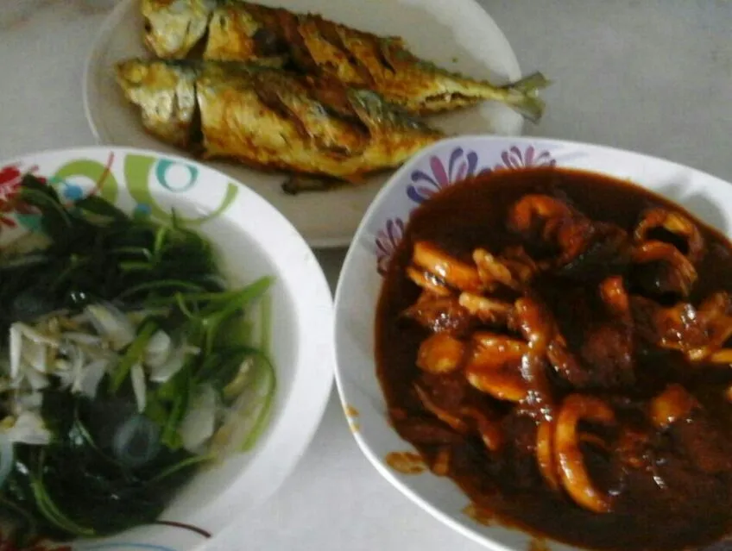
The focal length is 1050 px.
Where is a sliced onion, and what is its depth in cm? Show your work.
Pixel: (199, 419)
Edge pixels: (189, 451), (210, 385)
Apparent span = sqrt((210 - 189)^2 + (451 - 385)^2) = 69 px
True span ≈ 3.0 cm
Distance = focal length * true span / apparent span = 1050 * 3.0 / 69 = 45.7 cm
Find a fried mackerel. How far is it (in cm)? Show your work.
Pixel: (272, 118)
Edge pixels: (122, 87), (438, 139)
Apparent span = sqrt((438 - 122)^2 + (139 - 87)^2) = 320 px
True span ≈ 17.1 cm
Distance = focal length * true span / apparent span = 1050 * 17.1 / 320 = 56.1 cm
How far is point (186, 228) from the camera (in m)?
0.50
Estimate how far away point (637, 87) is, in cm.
63.3
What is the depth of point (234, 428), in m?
0.46
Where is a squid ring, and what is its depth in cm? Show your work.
Pixel: (574, 453)
Edge pixels: (576, 394), (584, 508)
Apparent span = sqrt((584 - 576)^2 + (508 - 394)^2) = 114 px
True span ≈ 4.8 cm
Distance = focal length * true span / apparent span = 1050 * 4.8 / 114 = 44.2 cm
